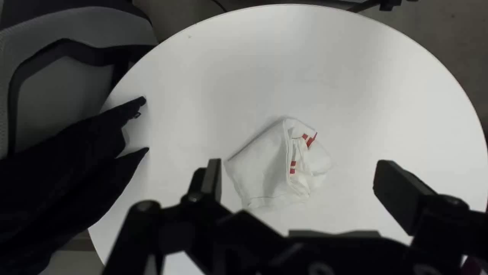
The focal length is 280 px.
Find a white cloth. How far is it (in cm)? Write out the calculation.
Location: (276, 169)
Opposite edges: (236, 190), (320, 144)
Apparent size = sqrt((320 - 236)^2 + (190 - 144)^2) = 96 px
Actual size: about 20.7 cm
Depth = focal length * actual size / apparent size = 280 * 20.7 / 96 = 60.4 cm
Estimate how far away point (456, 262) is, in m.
0.08
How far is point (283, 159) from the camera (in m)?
0.59
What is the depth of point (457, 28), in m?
1.25
